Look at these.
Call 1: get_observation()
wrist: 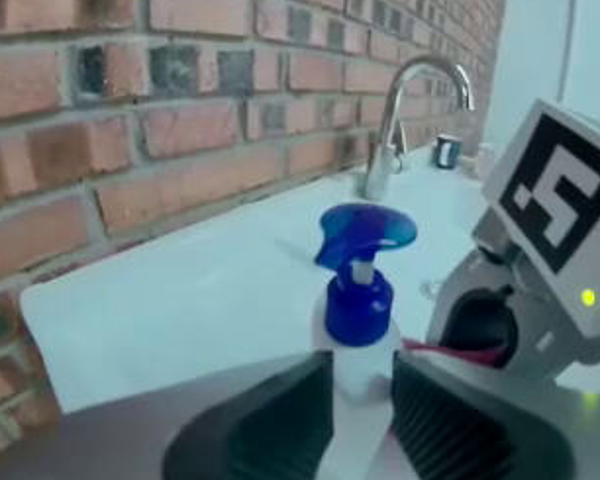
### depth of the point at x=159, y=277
Approximately 0.301 m.

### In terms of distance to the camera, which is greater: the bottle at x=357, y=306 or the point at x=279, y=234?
The point at x=279, y=234.

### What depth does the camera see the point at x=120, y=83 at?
Approximately 0.228 m.

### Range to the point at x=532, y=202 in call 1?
Approximately 0.104 m.

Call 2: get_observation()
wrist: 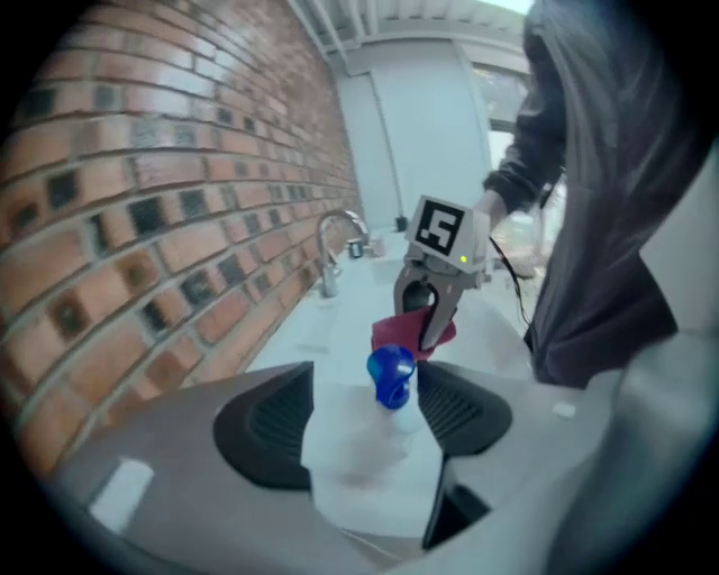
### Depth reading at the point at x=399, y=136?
Approximately 1.304 m.

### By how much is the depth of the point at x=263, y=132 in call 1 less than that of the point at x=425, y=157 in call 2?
0.999 m.

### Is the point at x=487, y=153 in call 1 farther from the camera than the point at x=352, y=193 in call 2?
No.

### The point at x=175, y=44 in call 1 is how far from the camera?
Approximately 0.245 m.

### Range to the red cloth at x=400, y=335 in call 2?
Approximately 0.213 m.

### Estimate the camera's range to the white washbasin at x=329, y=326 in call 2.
Approximately 0.418 m.

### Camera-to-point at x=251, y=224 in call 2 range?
Approximately 0.305 m.

